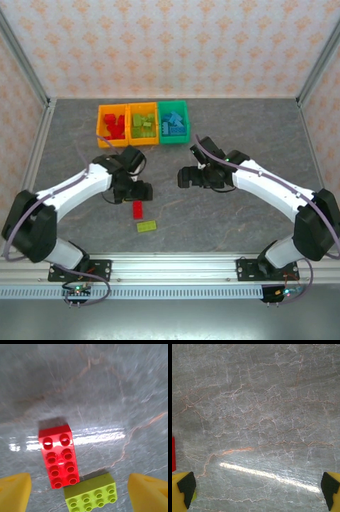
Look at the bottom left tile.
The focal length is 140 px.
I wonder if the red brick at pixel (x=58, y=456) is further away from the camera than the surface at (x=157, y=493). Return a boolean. True
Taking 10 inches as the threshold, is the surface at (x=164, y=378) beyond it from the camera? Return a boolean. False
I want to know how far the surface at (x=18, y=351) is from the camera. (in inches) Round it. About 4 inches from the camera.
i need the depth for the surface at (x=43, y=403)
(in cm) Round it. 13 centimetres or so.
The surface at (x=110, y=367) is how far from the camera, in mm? 136 millimetres or so.
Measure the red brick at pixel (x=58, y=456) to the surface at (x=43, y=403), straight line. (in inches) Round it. approx 2 inches
